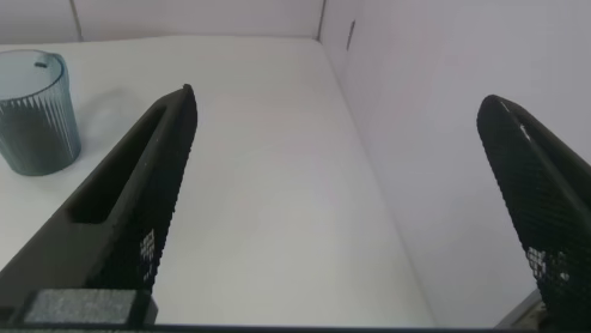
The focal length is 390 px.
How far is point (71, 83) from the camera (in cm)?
52.4
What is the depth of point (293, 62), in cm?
64.5
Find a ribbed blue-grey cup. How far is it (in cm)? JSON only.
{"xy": [14, 82], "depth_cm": 40.3}
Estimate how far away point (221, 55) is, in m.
0.63
